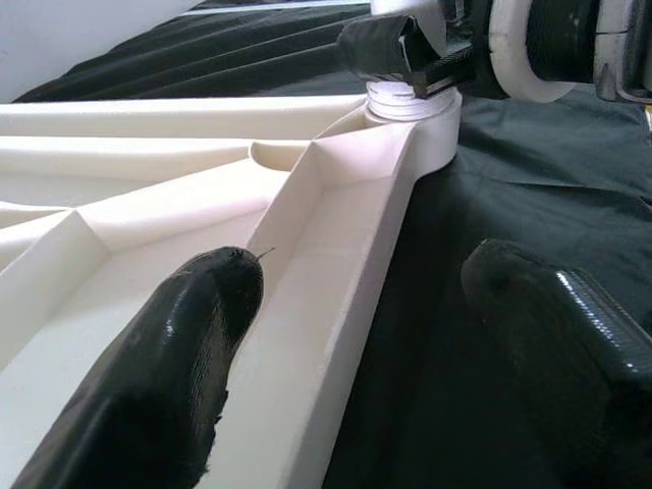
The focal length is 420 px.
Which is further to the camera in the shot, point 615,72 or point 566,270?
point 615,72

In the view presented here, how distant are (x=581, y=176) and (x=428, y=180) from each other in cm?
8.9

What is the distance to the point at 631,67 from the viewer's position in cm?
13.6

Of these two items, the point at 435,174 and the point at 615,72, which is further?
the point at 435,174

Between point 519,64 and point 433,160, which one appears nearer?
point 519,64

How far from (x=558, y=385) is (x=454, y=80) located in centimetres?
16.2

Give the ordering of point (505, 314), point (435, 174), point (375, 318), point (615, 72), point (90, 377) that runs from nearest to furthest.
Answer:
point (90, 377) < point (505, 314) < point (615, 72) < point (375, 318) < point (435, 174)

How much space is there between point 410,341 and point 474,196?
11.6 centimetres

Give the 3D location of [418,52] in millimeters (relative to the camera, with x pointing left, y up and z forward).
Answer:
(-40, 87, 186)

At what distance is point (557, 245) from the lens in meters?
0.21

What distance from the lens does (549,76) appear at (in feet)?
0.54

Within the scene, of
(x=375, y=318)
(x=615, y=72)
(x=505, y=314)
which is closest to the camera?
(x=505, y=314)

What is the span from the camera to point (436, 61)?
189mm

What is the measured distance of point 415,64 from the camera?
188 millimetres

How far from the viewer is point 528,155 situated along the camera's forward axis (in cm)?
26.9

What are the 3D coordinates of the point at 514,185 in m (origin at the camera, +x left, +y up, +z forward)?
(-0.114, 0.036, 0.254)

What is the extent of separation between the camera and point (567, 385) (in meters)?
0.06

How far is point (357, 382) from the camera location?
0.17m

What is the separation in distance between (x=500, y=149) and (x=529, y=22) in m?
0.14

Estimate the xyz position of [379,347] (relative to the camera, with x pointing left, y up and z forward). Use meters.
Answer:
(-0.022, -0.045, 0.181)

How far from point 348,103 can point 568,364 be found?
0.25 m

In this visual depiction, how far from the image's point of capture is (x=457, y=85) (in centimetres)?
20.0

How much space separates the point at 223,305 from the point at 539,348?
56 millimetres
